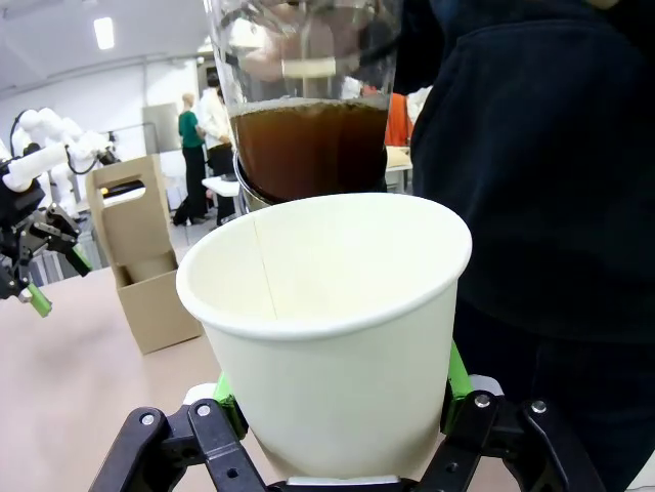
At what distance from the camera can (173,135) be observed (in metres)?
5.340

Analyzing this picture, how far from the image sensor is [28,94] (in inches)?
160.31

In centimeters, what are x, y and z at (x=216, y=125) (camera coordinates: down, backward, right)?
(-140.7, -375.7, -120.5)

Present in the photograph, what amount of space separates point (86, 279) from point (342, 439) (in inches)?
30.69

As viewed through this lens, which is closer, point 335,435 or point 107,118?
point 335,435

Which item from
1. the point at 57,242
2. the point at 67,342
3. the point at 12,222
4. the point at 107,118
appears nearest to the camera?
the point at 12,222

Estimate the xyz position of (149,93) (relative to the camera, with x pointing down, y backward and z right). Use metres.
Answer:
(-2.606, -5.153, -2.867)

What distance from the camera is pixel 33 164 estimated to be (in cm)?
27.7

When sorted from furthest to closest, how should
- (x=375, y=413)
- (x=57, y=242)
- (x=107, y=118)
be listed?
(x=107, y=118), (x=57, y=242), (x=375, y=413)

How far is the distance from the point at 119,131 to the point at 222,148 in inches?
93.82

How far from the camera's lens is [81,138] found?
178.2 centimetres

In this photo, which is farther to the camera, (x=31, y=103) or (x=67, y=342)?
(x=31, y=103)

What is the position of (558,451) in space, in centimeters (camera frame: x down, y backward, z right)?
(4.8, -7.1, 5.7)

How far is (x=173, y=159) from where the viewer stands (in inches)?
212.66

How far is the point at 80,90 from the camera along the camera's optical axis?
14.934 ft

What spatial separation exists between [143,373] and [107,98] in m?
6.114

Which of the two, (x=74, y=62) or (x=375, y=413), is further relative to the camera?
(x=74, y=62)

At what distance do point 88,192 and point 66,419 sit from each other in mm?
260

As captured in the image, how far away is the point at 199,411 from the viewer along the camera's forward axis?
98mm

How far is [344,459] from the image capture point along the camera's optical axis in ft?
0.298

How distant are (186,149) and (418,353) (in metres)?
4.630

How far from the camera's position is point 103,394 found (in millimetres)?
337

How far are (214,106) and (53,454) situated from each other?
160.60 inches
